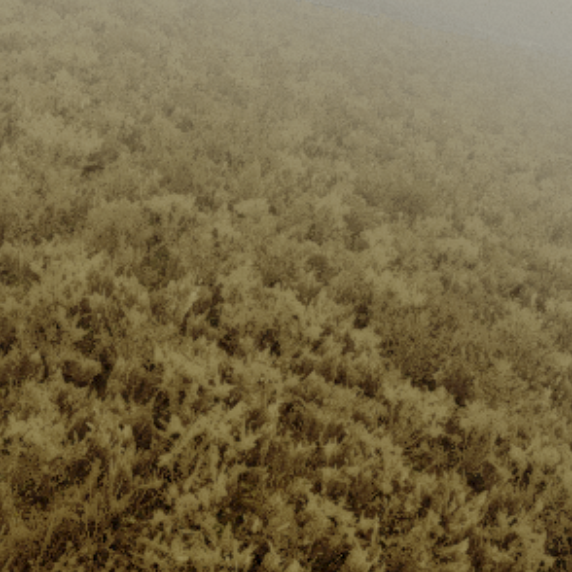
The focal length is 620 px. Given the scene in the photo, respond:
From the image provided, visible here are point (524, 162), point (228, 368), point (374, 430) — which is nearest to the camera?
point (374, 430)

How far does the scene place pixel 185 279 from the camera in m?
5.97

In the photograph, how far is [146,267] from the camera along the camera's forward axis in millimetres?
6290

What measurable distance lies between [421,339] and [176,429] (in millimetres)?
2630

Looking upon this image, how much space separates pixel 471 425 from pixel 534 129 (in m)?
12.2

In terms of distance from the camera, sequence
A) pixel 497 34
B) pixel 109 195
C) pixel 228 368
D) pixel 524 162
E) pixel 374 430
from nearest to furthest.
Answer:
pixel 374 430
pixel 228 368
pixel 109 195
pixel 524 162
pixel 497 34

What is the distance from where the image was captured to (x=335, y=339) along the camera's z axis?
6012 mm

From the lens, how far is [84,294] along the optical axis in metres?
5.48

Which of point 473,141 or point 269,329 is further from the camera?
point 473,141

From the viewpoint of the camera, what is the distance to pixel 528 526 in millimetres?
4487

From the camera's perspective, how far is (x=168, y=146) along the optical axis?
831 centimetres

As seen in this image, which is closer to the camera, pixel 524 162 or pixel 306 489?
pixel 306 489

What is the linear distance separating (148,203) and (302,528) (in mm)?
3678

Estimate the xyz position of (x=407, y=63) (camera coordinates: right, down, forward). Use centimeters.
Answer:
(372, -683, 1794)

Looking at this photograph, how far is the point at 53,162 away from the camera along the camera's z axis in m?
7.25

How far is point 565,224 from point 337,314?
5468mm

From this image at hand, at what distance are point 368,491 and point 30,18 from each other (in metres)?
10.2

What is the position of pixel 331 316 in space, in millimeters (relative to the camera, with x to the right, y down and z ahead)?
(474, 254, 6231)

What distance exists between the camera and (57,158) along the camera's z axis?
7.44 metres

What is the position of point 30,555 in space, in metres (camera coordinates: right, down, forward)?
(-1.24, 1.29, 3.71)

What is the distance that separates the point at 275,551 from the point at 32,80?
7452mm

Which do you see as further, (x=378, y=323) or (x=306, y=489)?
(x=378, y=323)
